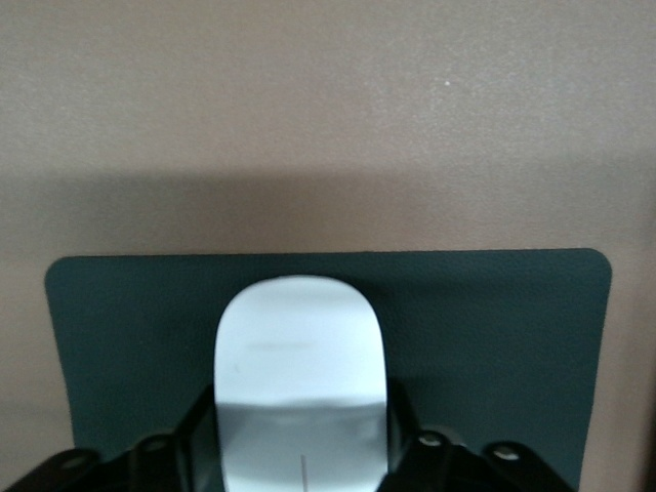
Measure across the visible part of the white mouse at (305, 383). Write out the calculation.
Real size ~ 6.0 cm
Endpoints: (214, 385), (386, 382)
Apparent size = sqrt((386 - 214)**2 + (385 - 382)**2) = 172 px
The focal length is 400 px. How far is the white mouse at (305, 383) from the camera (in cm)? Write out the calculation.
Distance from the camera = focal length * real size / apparent size = 400 * 6.0 / 172 = 14.0 cm
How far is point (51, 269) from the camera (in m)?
0.144
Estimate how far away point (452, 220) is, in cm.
13.9
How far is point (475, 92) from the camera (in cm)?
12.9
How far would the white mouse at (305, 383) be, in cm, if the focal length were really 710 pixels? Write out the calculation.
Distance from the camera = focal length * real size / apparent size = 710 * 6.0 / 172 = 24.8 cm
